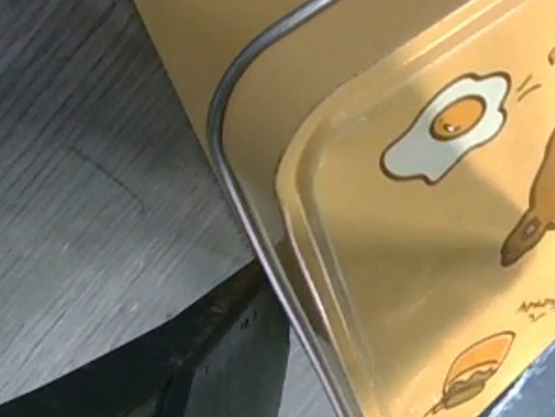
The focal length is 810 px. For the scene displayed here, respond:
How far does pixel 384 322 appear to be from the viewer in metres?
0.12

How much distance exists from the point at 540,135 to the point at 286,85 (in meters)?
0.05

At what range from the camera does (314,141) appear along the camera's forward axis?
0.287 feet

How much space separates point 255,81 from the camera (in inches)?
3.54

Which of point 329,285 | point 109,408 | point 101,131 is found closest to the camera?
point 109,408

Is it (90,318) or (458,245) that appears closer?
(458,245)

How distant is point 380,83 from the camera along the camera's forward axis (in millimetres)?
87

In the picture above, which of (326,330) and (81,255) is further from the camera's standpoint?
(81,255)

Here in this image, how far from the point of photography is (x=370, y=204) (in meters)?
0.10

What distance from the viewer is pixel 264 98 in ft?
0.29

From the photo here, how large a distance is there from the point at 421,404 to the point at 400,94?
0.263 ft

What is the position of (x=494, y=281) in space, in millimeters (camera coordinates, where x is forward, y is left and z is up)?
(139, -38, -13)

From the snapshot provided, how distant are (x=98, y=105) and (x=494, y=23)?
6.9 centimetres

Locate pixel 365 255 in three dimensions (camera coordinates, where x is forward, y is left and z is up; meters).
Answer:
(0.108, -0.012, -0.006)

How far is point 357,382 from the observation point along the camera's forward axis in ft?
0.43

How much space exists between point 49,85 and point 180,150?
1.24 inches

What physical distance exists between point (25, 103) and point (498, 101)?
70 millimetres

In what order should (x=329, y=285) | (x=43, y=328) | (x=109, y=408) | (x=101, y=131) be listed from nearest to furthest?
(x=109, y=408), (x=329, y=285), (x=101, y=131), (x=43, y=328)

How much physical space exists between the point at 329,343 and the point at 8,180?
5.6 cm

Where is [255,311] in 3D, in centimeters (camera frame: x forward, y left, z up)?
(12.1, 0.3, -1.5)

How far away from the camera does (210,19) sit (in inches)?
3.85

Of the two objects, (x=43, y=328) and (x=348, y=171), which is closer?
(x=348, y=171)

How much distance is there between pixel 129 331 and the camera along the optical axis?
17.7 centimetres
